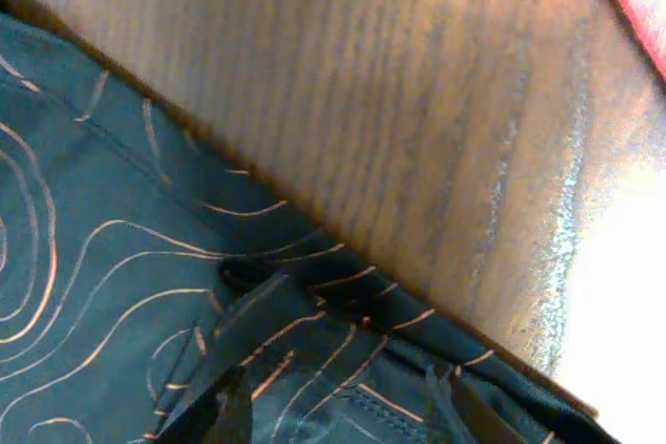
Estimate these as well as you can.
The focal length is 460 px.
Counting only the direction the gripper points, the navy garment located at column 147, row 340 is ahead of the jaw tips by 45 millimeters.
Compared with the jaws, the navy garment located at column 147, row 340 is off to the left.
